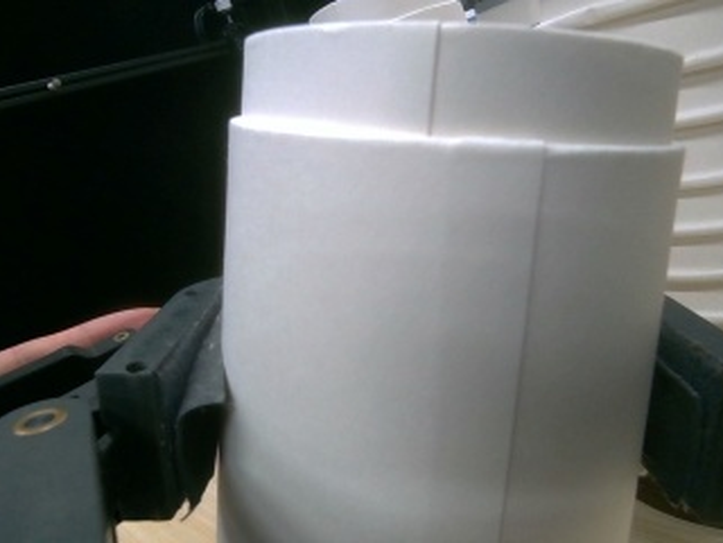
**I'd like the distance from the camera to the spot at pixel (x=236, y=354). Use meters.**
0.068

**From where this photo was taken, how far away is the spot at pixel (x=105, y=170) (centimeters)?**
123.8

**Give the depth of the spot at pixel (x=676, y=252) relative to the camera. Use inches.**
5.7

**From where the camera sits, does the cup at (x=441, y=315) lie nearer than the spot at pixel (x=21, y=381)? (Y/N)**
Y

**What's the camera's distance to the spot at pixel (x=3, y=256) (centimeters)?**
111.0

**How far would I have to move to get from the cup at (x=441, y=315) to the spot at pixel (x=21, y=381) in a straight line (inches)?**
5.4

